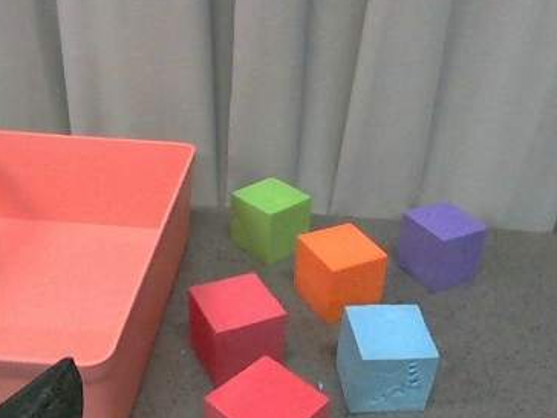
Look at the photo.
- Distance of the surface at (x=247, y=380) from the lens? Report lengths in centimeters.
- Estimated at 39.4 cm.
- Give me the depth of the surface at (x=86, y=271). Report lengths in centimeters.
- The surface at (x=86, y=271) sits about 59.3 cm away.
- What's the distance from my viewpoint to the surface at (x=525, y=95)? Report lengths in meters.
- Close to 0.642 m.
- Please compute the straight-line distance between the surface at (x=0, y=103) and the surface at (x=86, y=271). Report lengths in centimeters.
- I'd say 23.4 cm.
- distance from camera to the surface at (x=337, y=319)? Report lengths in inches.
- The camera is 21.4 in from the surface at (x=337, y=319).
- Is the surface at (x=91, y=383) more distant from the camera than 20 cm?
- yes
